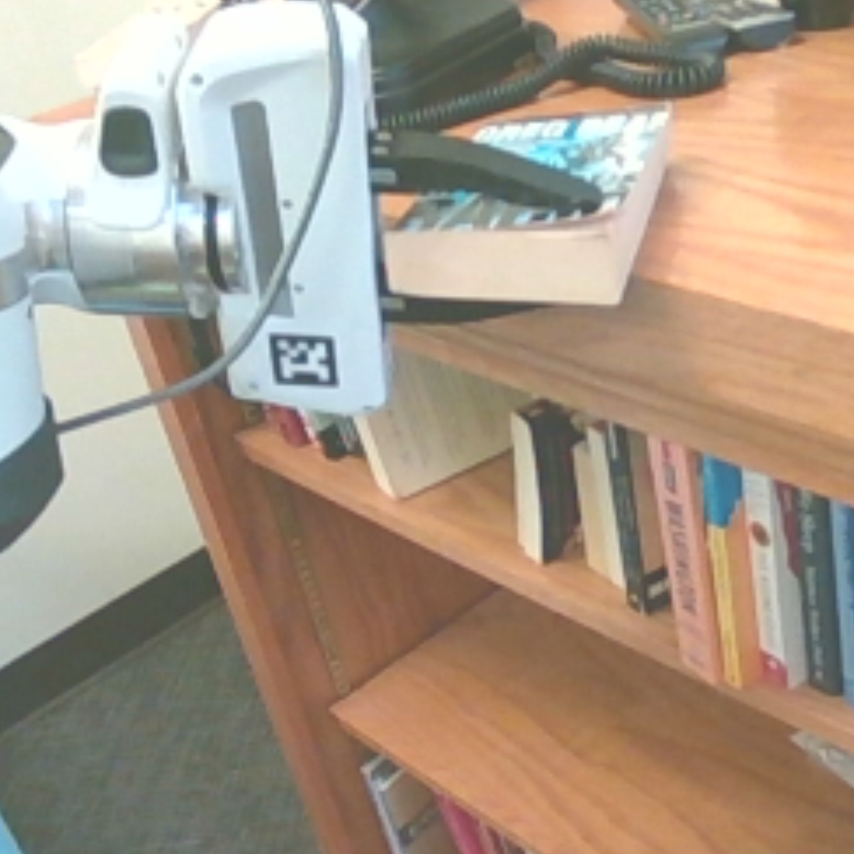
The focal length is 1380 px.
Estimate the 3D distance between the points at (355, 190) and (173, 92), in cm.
8.3
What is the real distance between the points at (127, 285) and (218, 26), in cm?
11.8
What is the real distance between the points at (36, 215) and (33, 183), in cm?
1.3
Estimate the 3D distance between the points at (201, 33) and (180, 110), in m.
0.032
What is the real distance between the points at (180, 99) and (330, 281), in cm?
10.6
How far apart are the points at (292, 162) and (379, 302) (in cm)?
8.5
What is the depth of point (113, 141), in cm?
56.1
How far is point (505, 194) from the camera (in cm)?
59.8
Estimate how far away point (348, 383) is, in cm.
66.8
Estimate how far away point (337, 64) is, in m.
0.550
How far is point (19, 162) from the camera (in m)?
0.566
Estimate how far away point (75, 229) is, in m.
0.584
